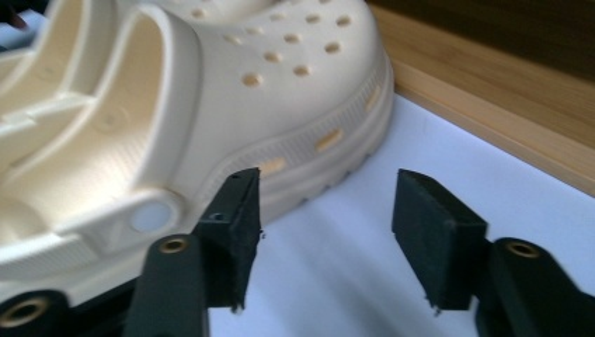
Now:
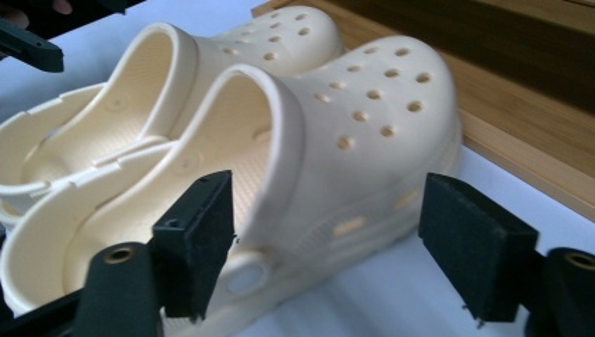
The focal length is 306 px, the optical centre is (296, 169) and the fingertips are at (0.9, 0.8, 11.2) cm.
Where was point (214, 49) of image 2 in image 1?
[133, 3]
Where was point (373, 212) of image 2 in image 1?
[292, 153]
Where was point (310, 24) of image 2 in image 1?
out of view
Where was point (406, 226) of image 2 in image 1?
[334, 172]
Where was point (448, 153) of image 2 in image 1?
[374, 97]
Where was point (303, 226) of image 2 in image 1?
[212, 165]
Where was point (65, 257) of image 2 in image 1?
out of view
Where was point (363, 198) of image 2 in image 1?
[275, 136]
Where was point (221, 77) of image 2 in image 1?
[128, 23]
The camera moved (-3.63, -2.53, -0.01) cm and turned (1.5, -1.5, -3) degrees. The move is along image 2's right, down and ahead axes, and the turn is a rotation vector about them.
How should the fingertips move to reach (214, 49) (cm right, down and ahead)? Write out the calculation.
Match in image 1: (133, 3)
Lens distortion: small
Corrected for the turn = (133, 3) rotated by (-1.5, 1.5, 3) degrees = (154, 7)
Parallax in x = 154 - 214 = -60 px
Pixels from centre = 154 - 296 = -142 px
Depth = (focal length * move right - pixels from centre * move ahead) / parallax = (306 * (-3.63) - (-142) * (-0.01)) / (-60) = (-1110.78 - 1.42) / (-60) = -1112.2 / (-60) = 18.5 cm
Right of the camera = (x - centre x) * depth / focal length = (214 - 296) * 18.5 / 306 = -5.0 cm
Down from the camera = (y - centre y) * depth / focal length = (49 - 169) * 18.5 / 306 = -7.3 cm
Offset = (right, down, depth) - fingertips = (-5.0, -7.3, 18.5) - (0.9, 0.8, 11.2) = (-5.9, -8.1, 7.3) cm
Between the fingers? no
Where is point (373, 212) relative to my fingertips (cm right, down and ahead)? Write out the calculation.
Match in image 1: (292, 153)
Lens distortion: small
Corrected for the turn = (292, 153) rotated by (-1.5, 1.5, 3) degrees = (301, 161)
Parallax in x = 301 - 373 = -72 px
Pixels from centre = 301 - 296 = 5 px
Depth = (focal length * move right - pixels from centre * move ahead) / parallax = (306 * (-3.63) - 5 * (-0.01)) / (-72) = (-1110.78 - (-0.05)) / (-72) = -1110.73 / (-72) = 15.4 cm
Right of the camera = (x - centre x) * depth / focal length = (373 - 296) * 15.4 / 306 = 3.9 cm
Down from the camera = (y - centre y) * depth / focal length = (212 - 169) * 15.4 / 306 = 2.2 cm
Offset = (right, down, depth) - fingertips = (3.9, 2.2, 15.4) - (0.9, 0.8, 11.2) = (3.0, 1.4, 4.2) cm
Between the fingers? no
